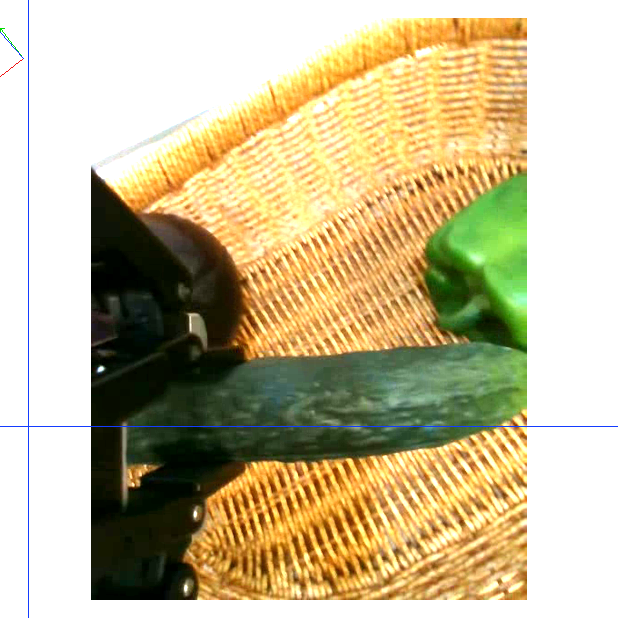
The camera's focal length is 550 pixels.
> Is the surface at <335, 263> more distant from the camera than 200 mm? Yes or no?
Yes
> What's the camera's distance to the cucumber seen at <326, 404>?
Roughly 153 mm
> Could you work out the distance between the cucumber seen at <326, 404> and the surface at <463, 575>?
Roughly 134 mm
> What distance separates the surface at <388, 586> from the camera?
Roughly 241 mm
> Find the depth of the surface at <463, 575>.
Roughly 236 mm
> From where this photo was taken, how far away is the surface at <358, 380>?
Roughly 155 mm
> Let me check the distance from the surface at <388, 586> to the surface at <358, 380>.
Roughly 133 mm
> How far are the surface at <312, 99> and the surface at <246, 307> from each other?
Roughly 119 mm
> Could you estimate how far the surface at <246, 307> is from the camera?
Roughly 311 mm
